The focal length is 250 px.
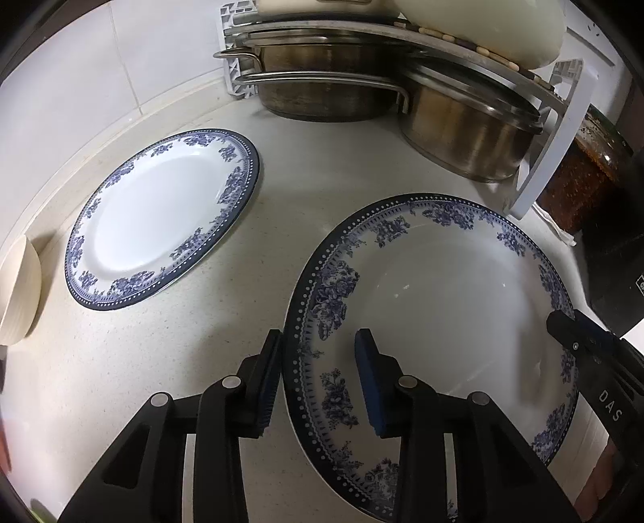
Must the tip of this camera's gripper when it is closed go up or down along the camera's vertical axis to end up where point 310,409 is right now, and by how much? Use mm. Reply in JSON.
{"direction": "down", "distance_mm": 25}

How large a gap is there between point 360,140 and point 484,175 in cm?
13.1

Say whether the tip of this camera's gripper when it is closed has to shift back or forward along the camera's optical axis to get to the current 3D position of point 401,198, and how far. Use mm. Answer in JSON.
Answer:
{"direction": "forward", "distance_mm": 27}

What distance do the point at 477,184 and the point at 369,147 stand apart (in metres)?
0.115

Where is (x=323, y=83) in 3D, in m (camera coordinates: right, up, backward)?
(0.004, 0.173, -0.176)

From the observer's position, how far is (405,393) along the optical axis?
0.068 metres

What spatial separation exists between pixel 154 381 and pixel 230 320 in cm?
6.3

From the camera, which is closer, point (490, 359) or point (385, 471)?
point (385, 471)

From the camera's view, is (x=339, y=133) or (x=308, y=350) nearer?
(x=308, y=350)

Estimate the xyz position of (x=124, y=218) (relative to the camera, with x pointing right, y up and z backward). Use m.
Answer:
(-0.186, 0.052, -0.177)

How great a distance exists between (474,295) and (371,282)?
7.0 centimetres

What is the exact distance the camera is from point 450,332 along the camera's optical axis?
12.5 cm

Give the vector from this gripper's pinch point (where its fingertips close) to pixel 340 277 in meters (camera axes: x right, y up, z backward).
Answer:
(0.011, 0.032, -0.001)

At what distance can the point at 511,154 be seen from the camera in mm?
163

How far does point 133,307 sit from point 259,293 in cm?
9.4

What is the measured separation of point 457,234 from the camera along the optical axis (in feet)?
0.501

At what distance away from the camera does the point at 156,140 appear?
9.57 inches

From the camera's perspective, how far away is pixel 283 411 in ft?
0.357

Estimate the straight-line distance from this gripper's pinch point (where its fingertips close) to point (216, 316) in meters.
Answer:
0.060

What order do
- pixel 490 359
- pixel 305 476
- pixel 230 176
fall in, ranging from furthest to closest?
pixel 230 176
pixel 490 359
pixel 305 476

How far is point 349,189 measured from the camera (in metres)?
0.184

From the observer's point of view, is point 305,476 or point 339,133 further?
point 339,133

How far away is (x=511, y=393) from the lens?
0.339ft

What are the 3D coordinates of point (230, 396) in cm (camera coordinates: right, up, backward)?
(-2.8, -3.9, -6.8)

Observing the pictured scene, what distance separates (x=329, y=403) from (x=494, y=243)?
0.511ft

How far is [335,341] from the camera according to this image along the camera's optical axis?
117mm

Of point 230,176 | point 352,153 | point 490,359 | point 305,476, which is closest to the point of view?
point 305,476
